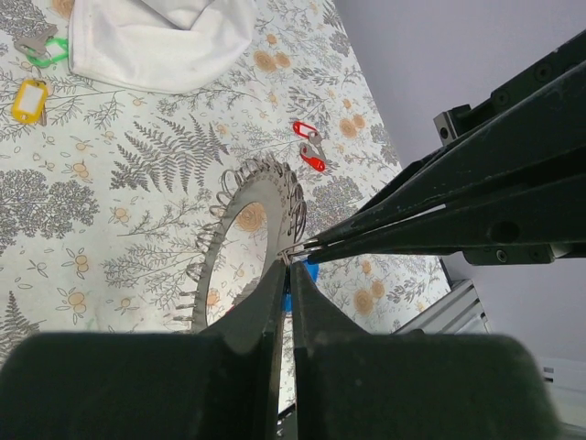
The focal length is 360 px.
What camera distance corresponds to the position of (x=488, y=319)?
0.720m

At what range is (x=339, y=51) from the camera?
69.3 cm

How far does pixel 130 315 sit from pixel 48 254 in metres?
0.094

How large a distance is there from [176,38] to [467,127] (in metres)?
0.411

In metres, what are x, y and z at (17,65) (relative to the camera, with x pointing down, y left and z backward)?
(-0.160, 0.279, -0.355)

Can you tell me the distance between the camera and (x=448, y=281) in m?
0.702

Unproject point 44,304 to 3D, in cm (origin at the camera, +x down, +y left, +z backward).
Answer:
(7.1, 22.2, -31.2)

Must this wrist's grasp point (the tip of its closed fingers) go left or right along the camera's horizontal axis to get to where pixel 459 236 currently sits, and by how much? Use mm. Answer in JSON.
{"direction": "right", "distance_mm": 63}

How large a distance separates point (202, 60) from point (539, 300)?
0.695 m

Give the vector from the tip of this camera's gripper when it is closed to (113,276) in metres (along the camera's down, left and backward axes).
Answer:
(0.033, 0.176, -0.201)

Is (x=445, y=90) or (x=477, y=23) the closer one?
(x=477, y=23)

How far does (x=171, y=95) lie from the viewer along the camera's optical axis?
0.448 m

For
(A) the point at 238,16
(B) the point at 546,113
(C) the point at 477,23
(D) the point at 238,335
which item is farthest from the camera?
(C) the point at 477,23

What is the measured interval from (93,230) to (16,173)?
3.29 inches

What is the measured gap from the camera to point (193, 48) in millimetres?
464

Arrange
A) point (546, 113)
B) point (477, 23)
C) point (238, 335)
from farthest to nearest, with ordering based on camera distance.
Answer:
point (477, 23) > point (546, 113) > point (238, 335)

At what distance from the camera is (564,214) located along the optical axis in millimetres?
107

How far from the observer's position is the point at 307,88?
605 mm

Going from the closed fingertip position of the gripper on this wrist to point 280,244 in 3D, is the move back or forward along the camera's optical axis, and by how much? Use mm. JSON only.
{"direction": "forward", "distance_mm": 19}

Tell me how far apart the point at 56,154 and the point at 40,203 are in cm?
5.4

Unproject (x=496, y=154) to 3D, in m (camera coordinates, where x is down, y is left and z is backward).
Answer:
(-0.023, -0.066, -0.116)

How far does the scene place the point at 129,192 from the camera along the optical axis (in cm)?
38.3

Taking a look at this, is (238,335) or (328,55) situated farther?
(328,55)

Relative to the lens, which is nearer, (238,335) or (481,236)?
(238,335)

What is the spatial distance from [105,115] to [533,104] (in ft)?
1.348

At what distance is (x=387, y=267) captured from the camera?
1.942ft

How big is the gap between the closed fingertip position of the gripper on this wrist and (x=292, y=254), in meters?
0.011
